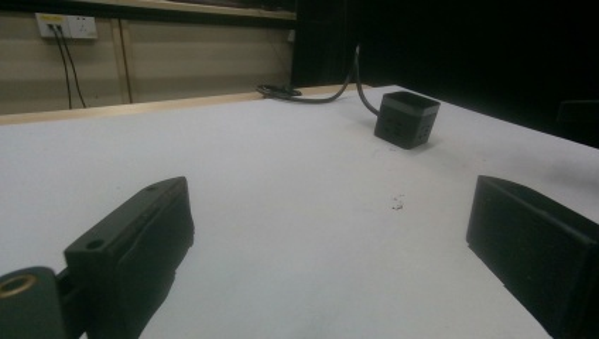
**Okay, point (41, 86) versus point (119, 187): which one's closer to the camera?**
point (119, 187)

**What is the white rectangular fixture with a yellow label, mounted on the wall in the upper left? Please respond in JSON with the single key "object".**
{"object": "electrical wall outlet"}

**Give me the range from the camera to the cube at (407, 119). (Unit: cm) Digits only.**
38.1

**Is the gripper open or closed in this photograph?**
It is open.

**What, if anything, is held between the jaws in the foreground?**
Nothing is held between the jaws.

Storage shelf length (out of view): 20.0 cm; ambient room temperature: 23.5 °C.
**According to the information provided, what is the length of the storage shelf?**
The storage shelf is 20.0 cm long.

